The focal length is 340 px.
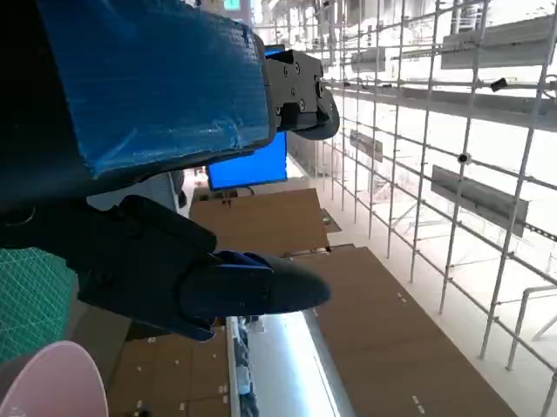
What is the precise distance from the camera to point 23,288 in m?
0.397

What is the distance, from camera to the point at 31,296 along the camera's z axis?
1.354ft

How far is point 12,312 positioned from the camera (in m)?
0.373

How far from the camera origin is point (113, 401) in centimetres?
208.0

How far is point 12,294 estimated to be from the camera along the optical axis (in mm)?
377

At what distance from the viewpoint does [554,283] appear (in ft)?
7.735
